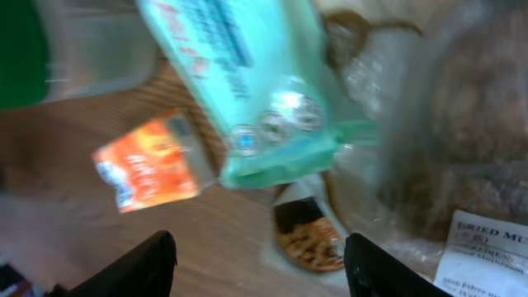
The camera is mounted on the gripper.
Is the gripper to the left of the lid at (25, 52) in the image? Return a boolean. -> False
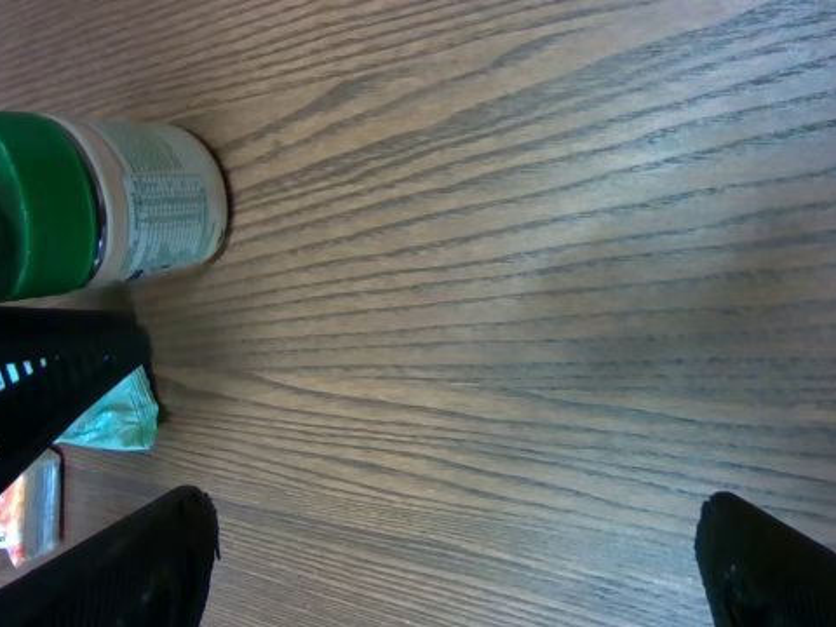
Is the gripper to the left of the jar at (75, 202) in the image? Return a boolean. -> False
